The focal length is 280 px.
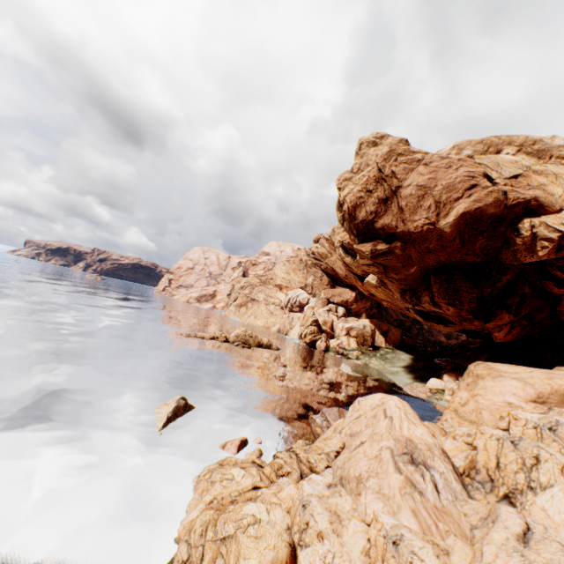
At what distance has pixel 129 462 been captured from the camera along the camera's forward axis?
12.4m

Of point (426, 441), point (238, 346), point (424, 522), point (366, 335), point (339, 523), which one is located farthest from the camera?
point (366, 335)

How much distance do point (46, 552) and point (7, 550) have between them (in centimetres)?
96

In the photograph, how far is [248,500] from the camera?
8.63 metres

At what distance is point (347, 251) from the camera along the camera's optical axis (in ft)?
216

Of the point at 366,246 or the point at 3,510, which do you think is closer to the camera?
the point at 3,510

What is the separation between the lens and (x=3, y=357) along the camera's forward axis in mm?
20438

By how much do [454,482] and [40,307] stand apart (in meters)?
50.3

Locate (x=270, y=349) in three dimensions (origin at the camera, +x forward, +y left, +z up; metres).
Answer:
(49.31, 1.93, -11.79)

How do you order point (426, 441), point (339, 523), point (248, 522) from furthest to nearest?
point (426, 441)
point (248, 522)
point (339, 523)

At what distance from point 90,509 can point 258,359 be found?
98.6ft

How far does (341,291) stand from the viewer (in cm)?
7762

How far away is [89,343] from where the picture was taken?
28.6 meters

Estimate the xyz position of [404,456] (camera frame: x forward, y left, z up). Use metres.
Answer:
(7.58, -3.28, -4.68)

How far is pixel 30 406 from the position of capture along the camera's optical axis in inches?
587

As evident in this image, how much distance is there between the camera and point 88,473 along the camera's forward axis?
1125 cm

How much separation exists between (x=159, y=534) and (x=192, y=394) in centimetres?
1267

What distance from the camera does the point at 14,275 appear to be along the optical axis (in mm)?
70000

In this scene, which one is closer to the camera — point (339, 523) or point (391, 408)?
point (339, 523)

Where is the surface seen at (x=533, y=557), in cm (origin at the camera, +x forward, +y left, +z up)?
(488, -435, -476)

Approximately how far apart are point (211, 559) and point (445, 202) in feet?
119

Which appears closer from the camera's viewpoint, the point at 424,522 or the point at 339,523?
the point at 424,522

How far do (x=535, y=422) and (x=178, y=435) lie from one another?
51.1ft
